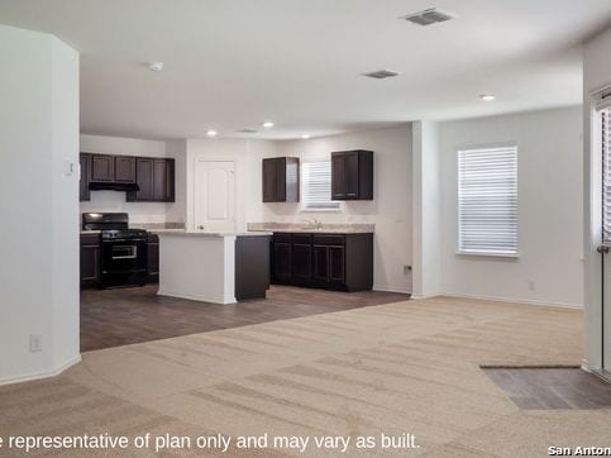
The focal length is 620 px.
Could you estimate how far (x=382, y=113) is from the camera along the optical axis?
843 cm

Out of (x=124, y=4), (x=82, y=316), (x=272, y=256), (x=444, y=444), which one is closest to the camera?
(x=444, y=444)

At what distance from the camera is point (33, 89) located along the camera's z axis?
15.7ft

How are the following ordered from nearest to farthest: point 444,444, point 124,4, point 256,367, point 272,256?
point 444,444, point 124,4, point 256,367, point 272,256

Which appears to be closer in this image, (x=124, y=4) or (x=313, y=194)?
(x=124, y=4)

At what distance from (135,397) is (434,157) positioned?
6.20 metres

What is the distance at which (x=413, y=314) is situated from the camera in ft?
24.6

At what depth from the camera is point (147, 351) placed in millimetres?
5637

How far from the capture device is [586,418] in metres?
3.59

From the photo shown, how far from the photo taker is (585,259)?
15.9 feet

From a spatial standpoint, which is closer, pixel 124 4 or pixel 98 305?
pixel 124 4

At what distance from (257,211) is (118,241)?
2.57 m

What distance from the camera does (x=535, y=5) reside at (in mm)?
4115

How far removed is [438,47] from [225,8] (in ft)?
6.20

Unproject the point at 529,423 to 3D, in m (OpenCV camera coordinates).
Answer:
(1.30, 1.13, 3.53)

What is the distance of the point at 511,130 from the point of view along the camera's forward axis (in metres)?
8.50

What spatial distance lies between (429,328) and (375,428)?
10.5 feet

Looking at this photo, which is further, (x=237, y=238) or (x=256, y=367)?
(x=237, y=238)

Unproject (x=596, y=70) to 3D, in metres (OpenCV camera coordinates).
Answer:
(2.27, -1.24, 4.71)

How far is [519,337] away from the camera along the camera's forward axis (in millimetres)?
6044

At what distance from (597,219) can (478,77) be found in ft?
7.29

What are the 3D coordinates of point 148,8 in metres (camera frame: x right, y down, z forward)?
(-1.05, -1.49, 4.26)

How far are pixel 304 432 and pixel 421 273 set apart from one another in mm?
5795
